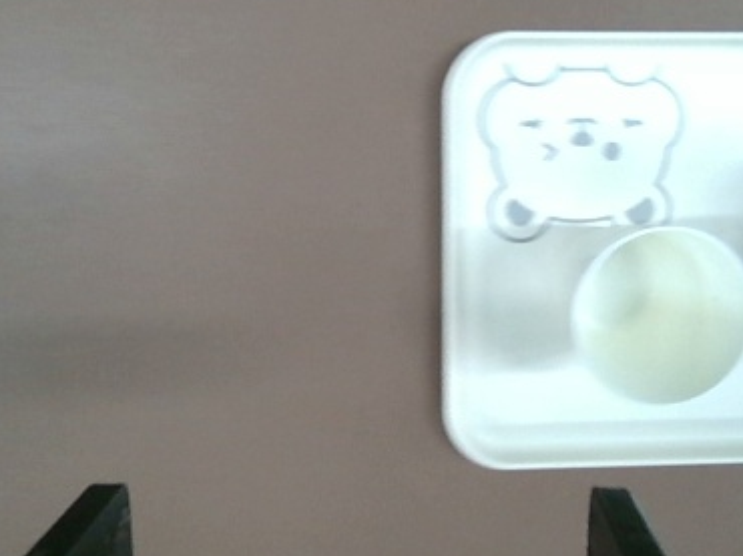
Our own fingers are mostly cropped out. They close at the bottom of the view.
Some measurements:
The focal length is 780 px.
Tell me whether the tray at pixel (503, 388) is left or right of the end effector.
That's right.

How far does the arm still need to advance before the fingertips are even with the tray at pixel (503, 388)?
24.0 cm forward.

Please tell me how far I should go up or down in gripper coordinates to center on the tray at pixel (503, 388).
Move 3.9 cm down.

